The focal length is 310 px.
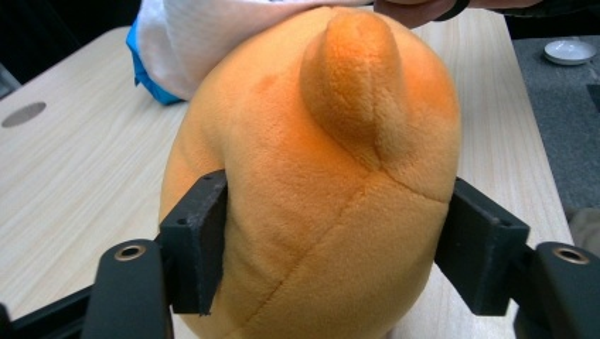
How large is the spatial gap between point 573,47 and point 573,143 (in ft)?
1.848

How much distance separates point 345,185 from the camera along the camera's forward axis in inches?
2.59

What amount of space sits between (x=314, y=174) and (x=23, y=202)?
0.294 metres

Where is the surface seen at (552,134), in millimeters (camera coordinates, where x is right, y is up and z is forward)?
(853, 118, 1029)

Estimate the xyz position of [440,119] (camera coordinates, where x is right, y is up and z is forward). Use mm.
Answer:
(31, 11, 68)

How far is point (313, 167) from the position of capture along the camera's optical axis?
6.7 centimetres

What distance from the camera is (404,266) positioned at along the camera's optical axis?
0.239 feet

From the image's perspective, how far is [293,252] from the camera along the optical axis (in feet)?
0.227

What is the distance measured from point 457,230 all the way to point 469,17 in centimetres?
33.4

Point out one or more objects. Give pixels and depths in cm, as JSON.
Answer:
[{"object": "plush toy", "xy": [312, 191], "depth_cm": 6.7}]

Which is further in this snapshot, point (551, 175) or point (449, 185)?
point (551, 175)

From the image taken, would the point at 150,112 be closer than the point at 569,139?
Yes

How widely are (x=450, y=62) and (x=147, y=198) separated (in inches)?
10.96

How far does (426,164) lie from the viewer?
0.068 meters

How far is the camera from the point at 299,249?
0.069m

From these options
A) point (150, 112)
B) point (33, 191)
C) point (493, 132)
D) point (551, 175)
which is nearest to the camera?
point (551, 175)

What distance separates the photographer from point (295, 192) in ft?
0.223

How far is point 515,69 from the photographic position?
0.252 meters
